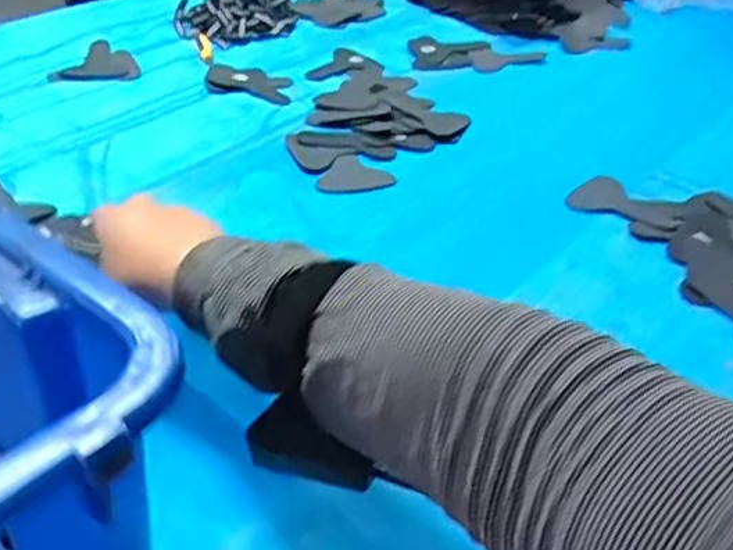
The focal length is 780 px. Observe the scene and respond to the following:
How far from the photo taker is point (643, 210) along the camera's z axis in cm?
73.1

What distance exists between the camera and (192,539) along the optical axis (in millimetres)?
426

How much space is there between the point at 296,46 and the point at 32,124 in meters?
0.359

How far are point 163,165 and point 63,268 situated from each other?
1.405ft

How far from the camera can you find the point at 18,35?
1023mm

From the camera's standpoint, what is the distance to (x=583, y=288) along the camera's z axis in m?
0.622

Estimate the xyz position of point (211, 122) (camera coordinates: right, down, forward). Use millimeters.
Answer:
(-166, -163, 841)

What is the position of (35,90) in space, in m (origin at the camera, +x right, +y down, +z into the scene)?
(-0.367, -0.204, 0.874)

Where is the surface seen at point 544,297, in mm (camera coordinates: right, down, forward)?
(145, 19, 628)

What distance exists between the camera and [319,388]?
356 mm

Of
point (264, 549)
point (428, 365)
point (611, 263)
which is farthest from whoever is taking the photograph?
point (611, 263)

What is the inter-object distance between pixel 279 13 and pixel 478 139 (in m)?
0.394

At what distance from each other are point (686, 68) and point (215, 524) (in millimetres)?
864

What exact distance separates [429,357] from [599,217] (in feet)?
1.452

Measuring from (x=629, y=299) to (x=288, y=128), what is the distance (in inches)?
15.87

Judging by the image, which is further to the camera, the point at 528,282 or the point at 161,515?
the point at 528,282

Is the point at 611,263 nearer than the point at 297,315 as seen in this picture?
No

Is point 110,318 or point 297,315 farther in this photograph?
point 297,315

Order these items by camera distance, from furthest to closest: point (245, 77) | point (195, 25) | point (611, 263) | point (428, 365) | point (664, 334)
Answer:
point (195, 25) > point (245, 77) > point (611, 263) > point (664, 334) > point (428, 365)

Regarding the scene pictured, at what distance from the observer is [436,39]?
3.353 feet

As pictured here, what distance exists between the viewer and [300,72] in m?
0.958

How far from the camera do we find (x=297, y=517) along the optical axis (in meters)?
0.439

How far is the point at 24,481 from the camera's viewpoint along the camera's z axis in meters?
0.261
